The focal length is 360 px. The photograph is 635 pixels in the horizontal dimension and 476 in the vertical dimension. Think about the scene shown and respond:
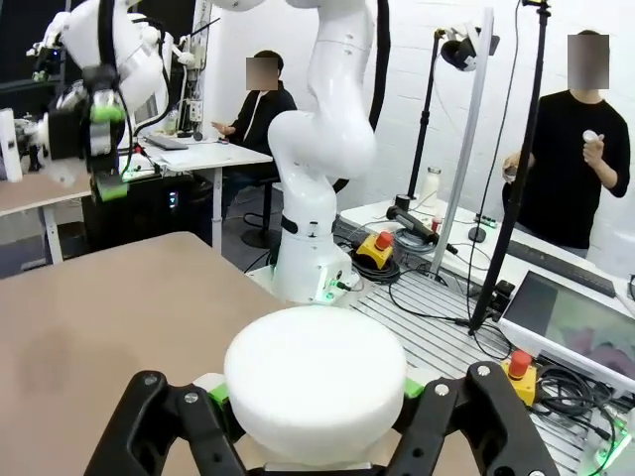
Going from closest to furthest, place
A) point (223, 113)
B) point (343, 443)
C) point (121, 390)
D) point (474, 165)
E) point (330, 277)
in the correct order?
point (343, 443) → point (121, 390) → point (330, 277) → point (474, 165) → point (223, 113)

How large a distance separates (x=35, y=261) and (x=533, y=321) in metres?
2.883

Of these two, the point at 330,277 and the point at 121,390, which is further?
the point at 330,277

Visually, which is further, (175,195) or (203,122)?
(203,122)

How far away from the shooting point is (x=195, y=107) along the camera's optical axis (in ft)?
13.950

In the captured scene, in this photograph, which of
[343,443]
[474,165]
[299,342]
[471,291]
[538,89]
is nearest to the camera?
[343,443]

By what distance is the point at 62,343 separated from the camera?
388 millimetres

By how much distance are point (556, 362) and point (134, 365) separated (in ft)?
2.533

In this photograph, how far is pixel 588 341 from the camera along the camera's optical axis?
62.5 centimetres

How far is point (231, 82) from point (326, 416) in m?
4.395

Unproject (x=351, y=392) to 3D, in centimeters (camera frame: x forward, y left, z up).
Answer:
(9.0, -1.0, -4.0)

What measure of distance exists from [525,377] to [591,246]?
6.249 feet

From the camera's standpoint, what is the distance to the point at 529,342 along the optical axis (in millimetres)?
648

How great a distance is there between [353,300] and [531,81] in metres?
2.018

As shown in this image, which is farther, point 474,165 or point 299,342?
point 474,165

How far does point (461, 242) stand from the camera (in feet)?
3.564

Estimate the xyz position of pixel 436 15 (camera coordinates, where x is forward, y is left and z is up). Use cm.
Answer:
(213.0, -86.7, 165.8)

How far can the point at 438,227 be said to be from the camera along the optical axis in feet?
3.722

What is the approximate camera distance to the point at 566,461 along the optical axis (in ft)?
1.356

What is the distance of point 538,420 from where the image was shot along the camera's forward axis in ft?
1.659

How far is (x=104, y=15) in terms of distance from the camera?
28.6 cm

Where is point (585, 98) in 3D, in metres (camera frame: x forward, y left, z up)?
(1.018, -1.036, 0.560)

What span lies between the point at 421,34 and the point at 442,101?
54.8 cm
